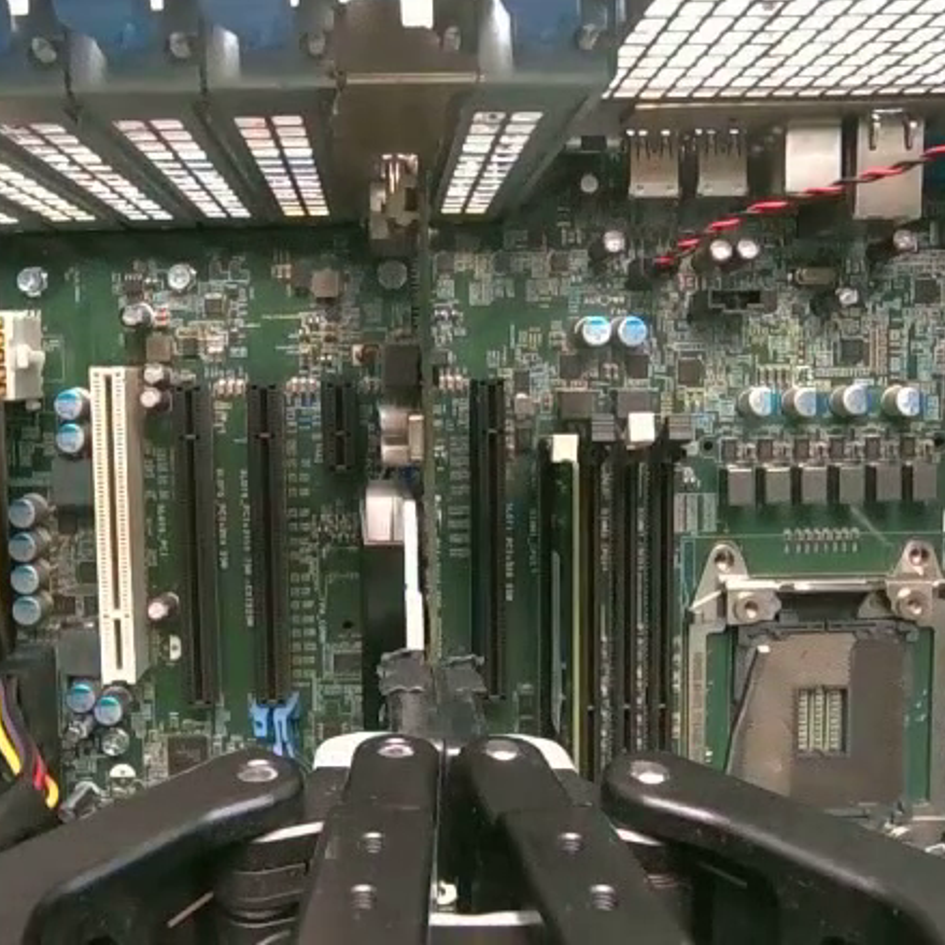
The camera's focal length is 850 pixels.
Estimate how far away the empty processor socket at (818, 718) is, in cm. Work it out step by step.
Real size ≈ 4.9 cm
Opposite edges: (741, 713), (908, 725)
Size in the image = √((908 - 741)² + (725 - 713)²) = 167 px
Depth = focal length × real size / size in the image = 850 × 4.9 / 167 = 24.9 cm
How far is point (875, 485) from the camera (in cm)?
23.4
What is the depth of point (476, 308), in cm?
23.7
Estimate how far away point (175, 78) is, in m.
0.127
